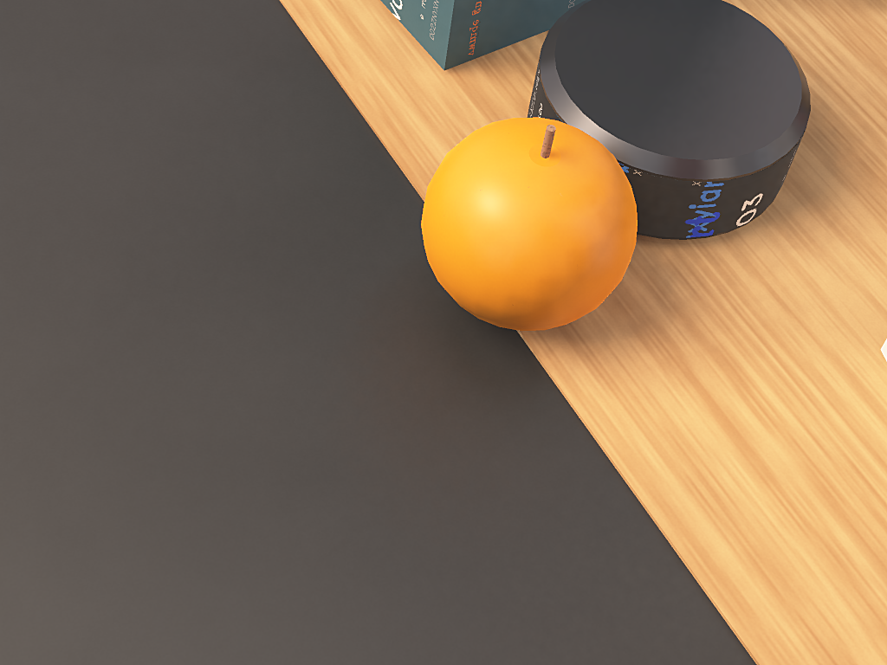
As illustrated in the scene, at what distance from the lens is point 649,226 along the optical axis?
0.46 metres

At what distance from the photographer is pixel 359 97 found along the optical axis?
0.49 m

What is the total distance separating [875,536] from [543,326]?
0.11 m

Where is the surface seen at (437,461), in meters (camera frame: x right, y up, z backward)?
(-0.002, -0.035, -0.408)

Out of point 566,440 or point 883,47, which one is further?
point 883,47

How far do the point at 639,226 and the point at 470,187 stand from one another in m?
0.08

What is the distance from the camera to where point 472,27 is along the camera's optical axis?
0.49 m

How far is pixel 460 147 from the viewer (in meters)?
0.41

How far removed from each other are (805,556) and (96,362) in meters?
0.20

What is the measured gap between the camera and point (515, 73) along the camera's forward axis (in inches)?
19.82

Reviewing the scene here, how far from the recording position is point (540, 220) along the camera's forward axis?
1.296 ft

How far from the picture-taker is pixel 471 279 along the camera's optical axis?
405 mm

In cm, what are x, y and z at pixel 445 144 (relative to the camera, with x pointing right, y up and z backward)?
(0.1, 6.0, -48.0)

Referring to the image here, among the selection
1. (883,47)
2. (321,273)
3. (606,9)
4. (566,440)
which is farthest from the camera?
(883,47)

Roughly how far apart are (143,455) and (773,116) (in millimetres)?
211

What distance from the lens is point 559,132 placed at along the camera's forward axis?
411mm

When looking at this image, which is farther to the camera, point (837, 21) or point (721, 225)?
point (837, 21)
